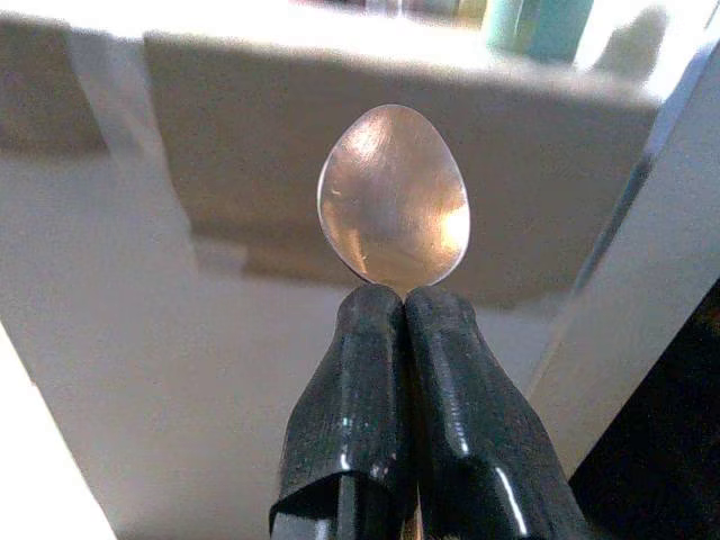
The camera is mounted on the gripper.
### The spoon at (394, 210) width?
4.5 centimetres

